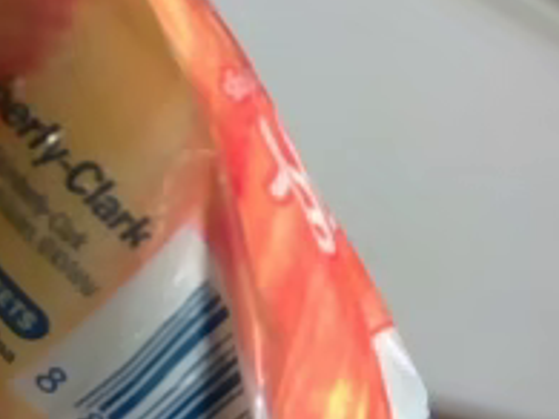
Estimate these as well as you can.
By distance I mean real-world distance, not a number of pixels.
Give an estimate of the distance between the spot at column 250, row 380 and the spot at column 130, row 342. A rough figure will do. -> Straight line: 1 cm.
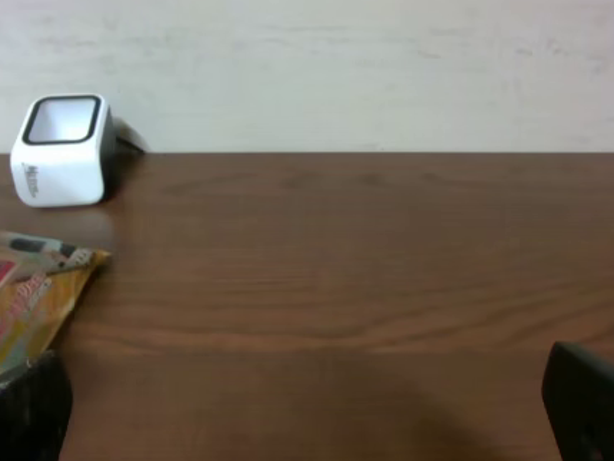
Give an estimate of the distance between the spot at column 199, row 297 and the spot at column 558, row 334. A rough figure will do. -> Straight line: 26 cm.
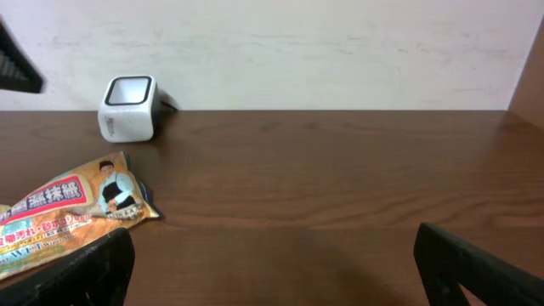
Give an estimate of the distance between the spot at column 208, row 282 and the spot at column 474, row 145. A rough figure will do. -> Straight line: 48 cm.
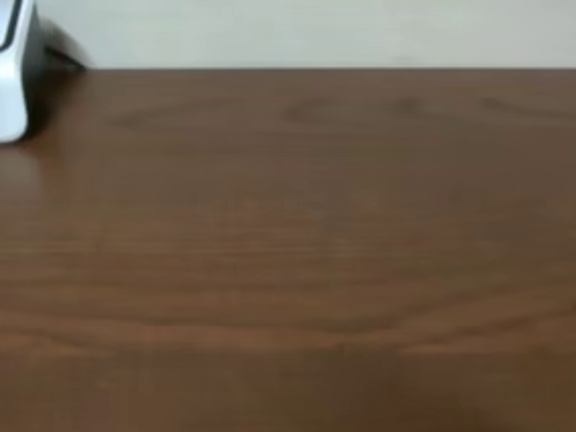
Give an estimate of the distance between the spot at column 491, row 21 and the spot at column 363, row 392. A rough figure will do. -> Straight line: 40 cm.
